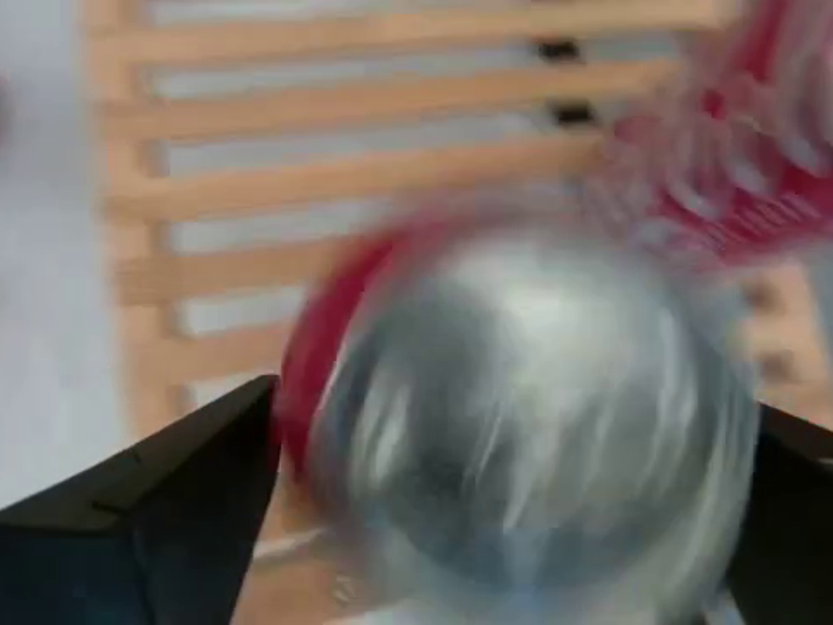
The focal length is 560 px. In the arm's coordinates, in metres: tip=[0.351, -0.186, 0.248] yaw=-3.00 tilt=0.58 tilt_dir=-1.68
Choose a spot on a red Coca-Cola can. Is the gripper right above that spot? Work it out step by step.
Red Coca-Cola can: pixel (807, 131)
Where the gripper would land: (469, 405)
Offset right in the image ≈ 0.065 m
Offset up in the image ≈ 0.053 m
Image right, in the arm's axes = (cos(yaw), sin(yaw)) = (cos(-3.00), sin(-3.00)) = (-0.990, -0.141)
Image up, in the arm's axes = (-sin(yaw), cos(yaw)) = (0.141, -0.990)
Move = offset right × image right + offset up × image up = 0.065 × (-0.990, -0.141) + 0.053 × (0.141, -0.990) = (-0.057, -0.062) m
New position = tip + move = (0.351, -0.186) + (-0.057, -0.062) = (0.294, -0.248) m
Length of the move = √((-0.057)² + (-0.062)²) = 0.084 m
Lined up (within 0.02 m)? 0.084 ≥ 0.02, so no
